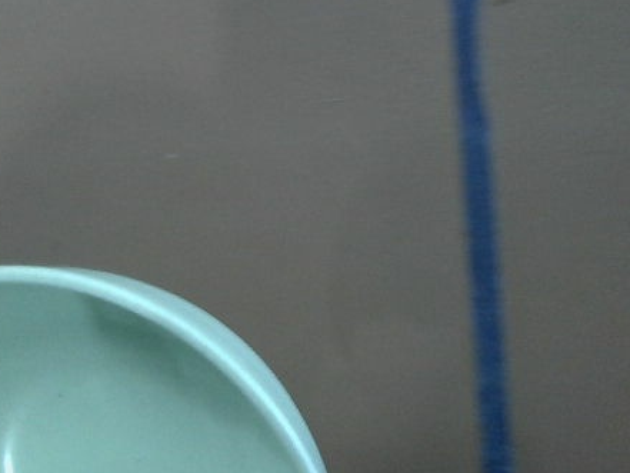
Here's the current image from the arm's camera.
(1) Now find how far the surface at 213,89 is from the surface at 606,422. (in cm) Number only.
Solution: 17.6
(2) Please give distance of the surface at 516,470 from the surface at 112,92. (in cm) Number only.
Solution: 20.0
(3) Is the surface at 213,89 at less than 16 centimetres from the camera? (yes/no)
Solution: No.
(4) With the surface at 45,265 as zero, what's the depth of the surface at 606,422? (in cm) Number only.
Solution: -4.3
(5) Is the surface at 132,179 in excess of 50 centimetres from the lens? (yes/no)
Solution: No.
